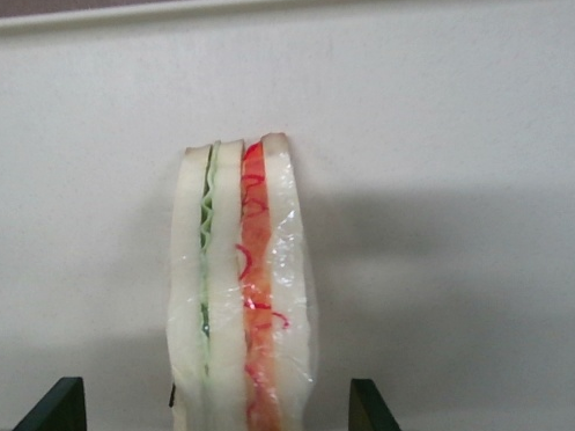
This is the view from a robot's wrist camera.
TCP correction for the tray near (x=458, y=189) - right 10 cm, up 7 cm
TCP correction for the sandwich near (x=242, y=329) - right 1 cm, up 3 cm
the tray near (x=458, y=189) distance along gripper axis - 5 cm
